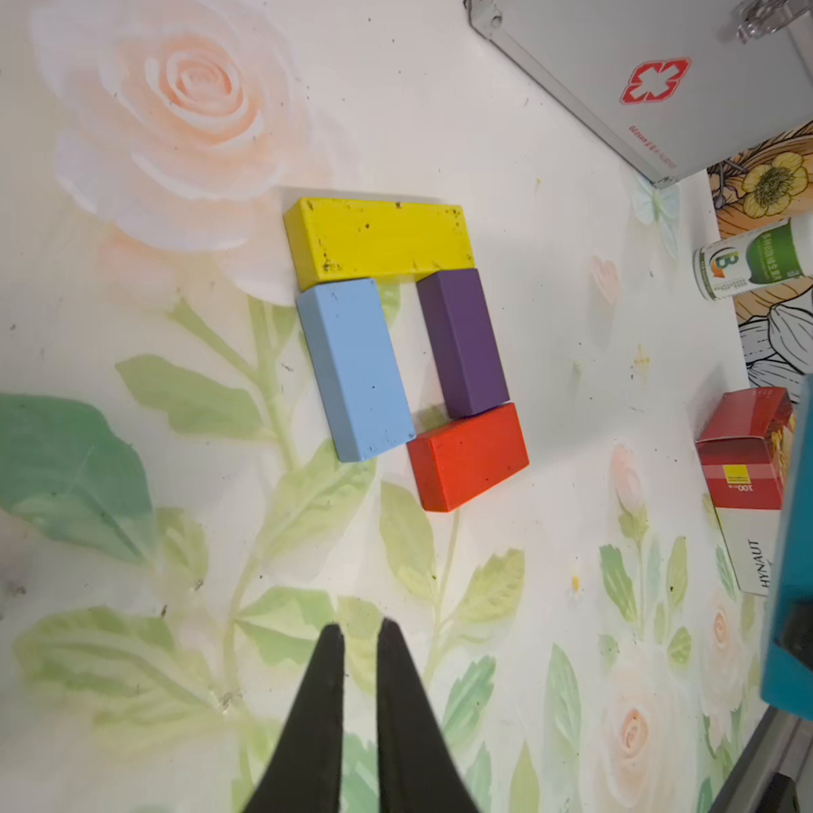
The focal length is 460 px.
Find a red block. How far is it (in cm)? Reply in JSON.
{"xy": [471, 452], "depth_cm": 19.6}
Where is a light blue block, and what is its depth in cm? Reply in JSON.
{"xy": [341, 311], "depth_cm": 16.6}
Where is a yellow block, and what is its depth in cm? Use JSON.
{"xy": [390, 241], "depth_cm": 18.6}
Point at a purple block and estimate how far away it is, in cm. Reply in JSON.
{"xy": [454, 303], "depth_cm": 20.4}
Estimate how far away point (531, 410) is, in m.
0.250
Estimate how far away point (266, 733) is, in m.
0.143
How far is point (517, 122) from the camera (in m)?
0.285
